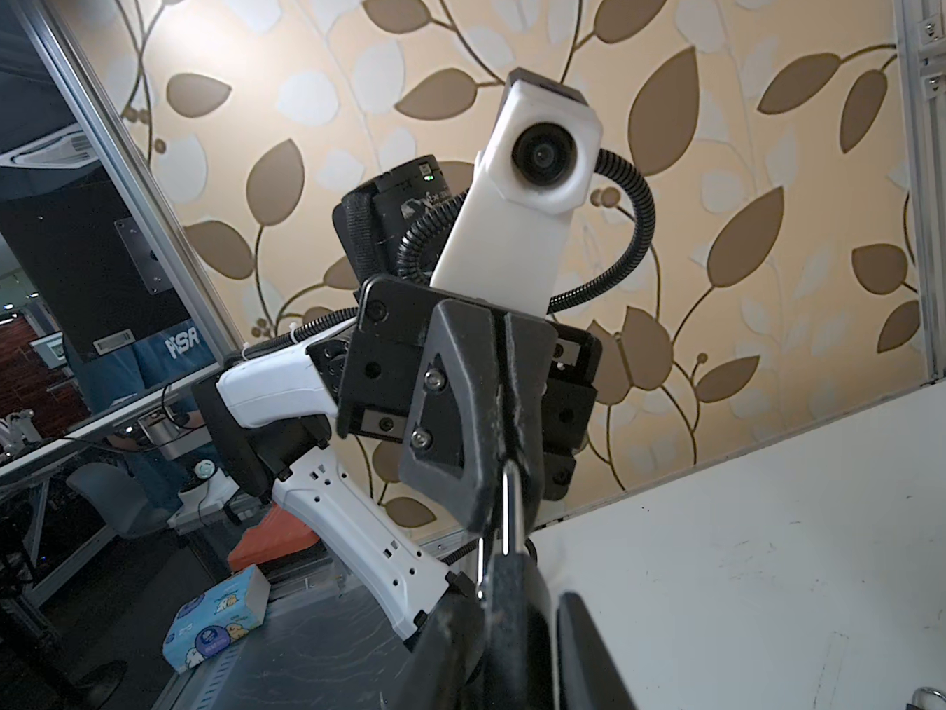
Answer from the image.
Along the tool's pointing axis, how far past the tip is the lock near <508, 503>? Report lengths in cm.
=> 2.1 centimeters
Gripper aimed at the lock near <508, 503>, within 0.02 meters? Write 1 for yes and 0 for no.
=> 1
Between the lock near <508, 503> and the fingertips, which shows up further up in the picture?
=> the lock near <508, 503>
